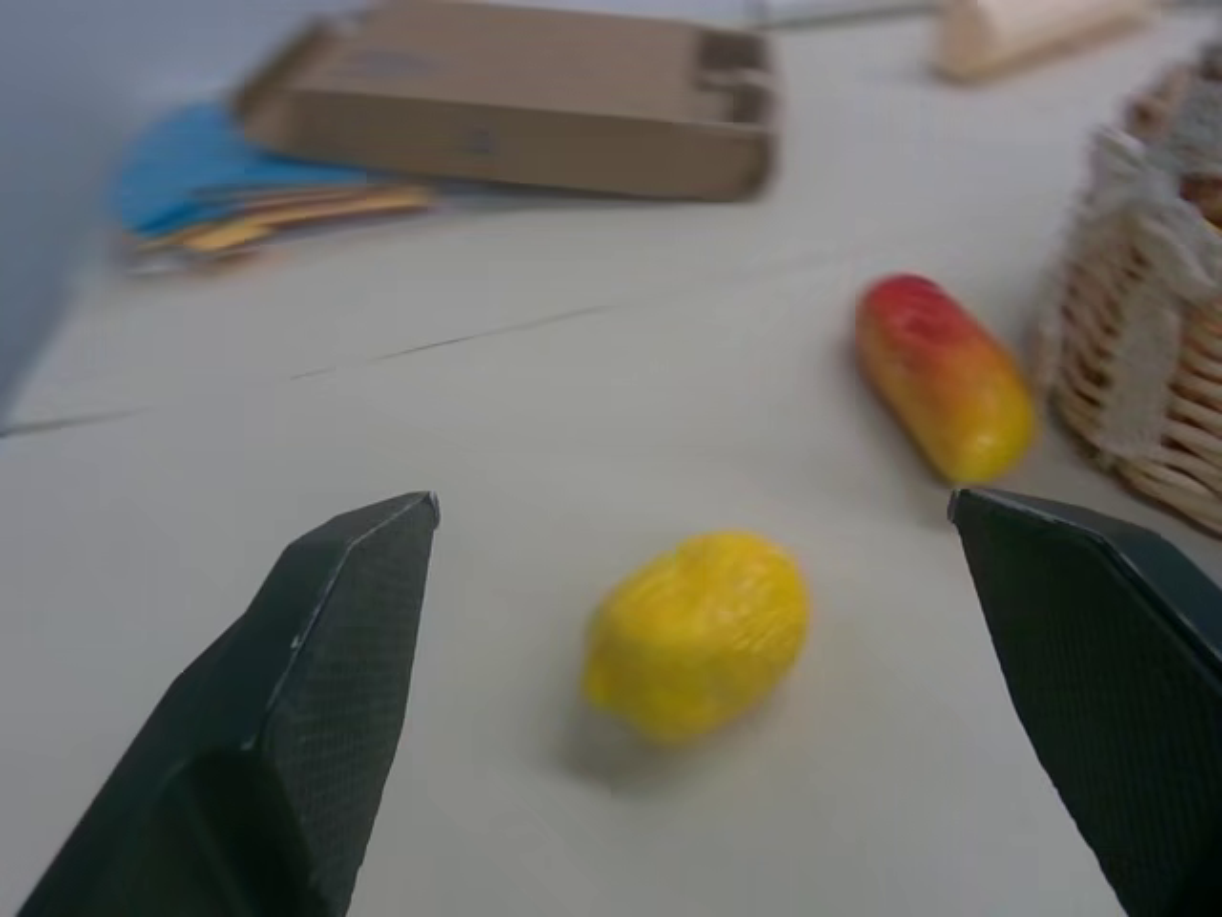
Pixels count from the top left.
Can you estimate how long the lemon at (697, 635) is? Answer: 7.0 centimetres.
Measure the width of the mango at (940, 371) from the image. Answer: 4.7 centimetres.
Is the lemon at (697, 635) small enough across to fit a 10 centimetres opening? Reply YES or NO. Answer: YES.
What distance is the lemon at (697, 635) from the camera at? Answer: 20.3 centimetres.
